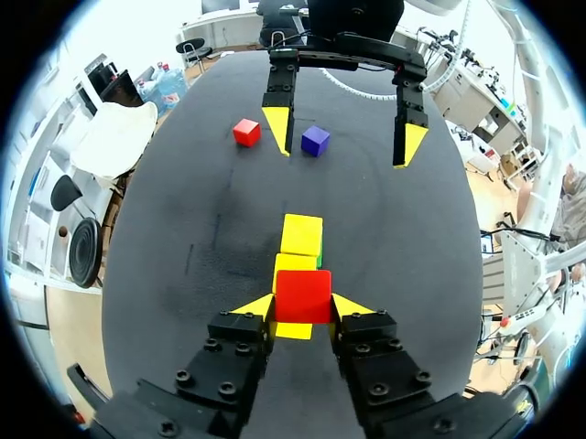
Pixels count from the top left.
1. What gripper opening do I need for the yellow cube at (302, 230), in millimeters? Answer in a sentence.
The yellow cube at (302, 230) is roughly 30 millimetres across.
2. Which has the larger distance to the camera, the yellow cube at (302, 230) or the purple cube at (314, 139)? Answer in a sentence.
Comparing the purple cube at (314, 139) and the yellow cube at (302, 230), the more distant object is the purple cube.
3. The purple cube at (314, 139) from the red cube at (247, 130), distance, in millimeters? Answer in a sentence.
distance from the purple cube at (314, 139) to the red cube at (247, 130) is roughly 100 millimetres
4. If I'm looking through this camera, how far away is the red cube at (247, 130), in millimeters? Answer in a sentence.
The red cube at (247, 130) appears at a camera distance of 253 millimetres.
